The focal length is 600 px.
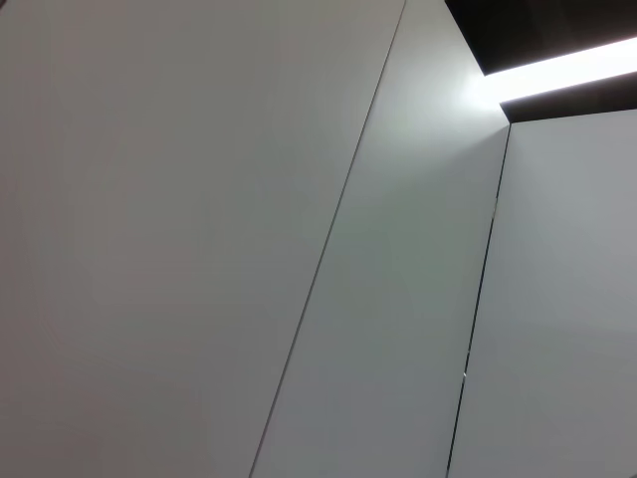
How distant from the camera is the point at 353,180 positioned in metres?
0.716

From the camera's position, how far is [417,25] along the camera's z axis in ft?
2.773

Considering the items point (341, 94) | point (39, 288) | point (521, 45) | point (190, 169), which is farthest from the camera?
point (521, 45)

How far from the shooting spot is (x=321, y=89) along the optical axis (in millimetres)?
669

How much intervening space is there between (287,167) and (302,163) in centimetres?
2.5

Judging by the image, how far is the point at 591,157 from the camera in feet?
3.344

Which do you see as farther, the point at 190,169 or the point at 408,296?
the point at 408,296

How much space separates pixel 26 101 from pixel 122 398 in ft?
0.747

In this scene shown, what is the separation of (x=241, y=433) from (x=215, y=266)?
0.519 feet

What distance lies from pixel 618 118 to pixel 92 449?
0.959m

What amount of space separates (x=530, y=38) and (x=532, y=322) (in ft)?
6.455

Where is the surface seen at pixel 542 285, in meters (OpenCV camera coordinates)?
(0.361, 0.068, 0.955)

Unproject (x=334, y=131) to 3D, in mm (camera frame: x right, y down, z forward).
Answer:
(26, -125, 689)

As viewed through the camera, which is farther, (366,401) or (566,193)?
(566,193)

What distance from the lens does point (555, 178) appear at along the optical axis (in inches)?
40.98

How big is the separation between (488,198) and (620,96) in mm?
1586

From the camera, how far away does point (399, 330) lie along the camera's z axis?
79.4 cm

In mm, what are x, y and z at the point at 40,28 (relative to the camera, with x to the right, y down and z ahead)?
(-189, -149, 426)

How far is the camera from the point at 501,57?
2.701 meters

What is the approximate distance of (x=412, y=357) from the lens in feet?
2.688

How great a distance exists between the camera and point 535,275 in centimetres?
97.0

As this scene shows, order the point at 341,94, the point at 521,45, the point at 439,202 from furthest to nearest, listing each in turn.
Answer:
the point at 521,45, the point at 439,202, the point at 341,94

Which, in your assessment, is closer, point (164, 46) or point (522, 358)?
point (164, 46)
